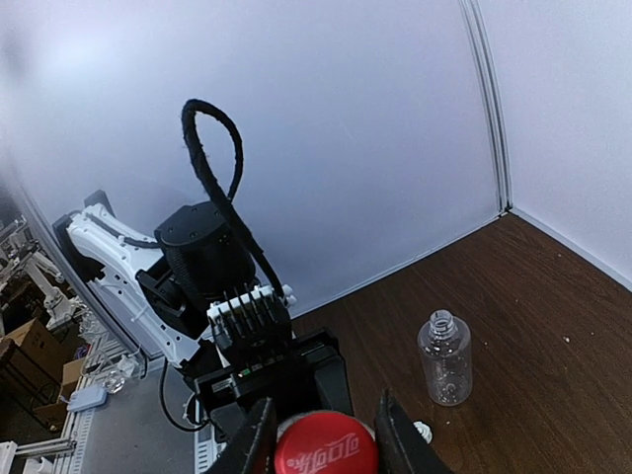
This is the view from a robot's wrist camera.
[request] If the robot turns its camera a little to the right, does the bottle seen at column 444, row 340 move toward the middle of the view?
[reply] yes
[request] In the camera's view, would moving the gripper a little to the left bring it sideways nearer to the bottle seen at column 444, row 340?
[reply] no
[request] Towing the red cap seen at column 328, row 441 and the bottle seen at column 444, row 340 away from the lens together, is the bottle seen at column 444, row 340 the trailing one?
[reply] no
